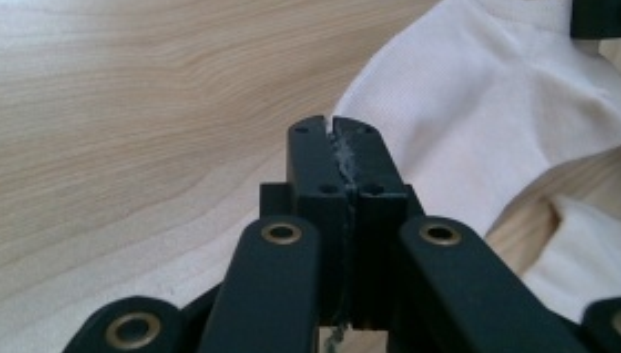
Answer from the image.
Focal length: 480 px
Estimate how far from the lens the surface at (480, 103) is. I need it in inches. Roughly 7.4 inches.
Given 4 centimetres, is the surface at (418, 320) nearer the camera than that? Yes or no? no
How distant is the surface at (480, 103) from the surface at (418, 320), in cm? Roughly 13.4 centimetres in a straight line.
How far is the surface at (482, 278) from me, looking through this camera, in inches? Roughly 2.6 inches.
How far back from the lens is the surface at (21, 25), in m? It's about 0.165 metres away.
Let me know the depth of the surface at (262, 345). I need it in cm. The depth is 5.5 centimetres.
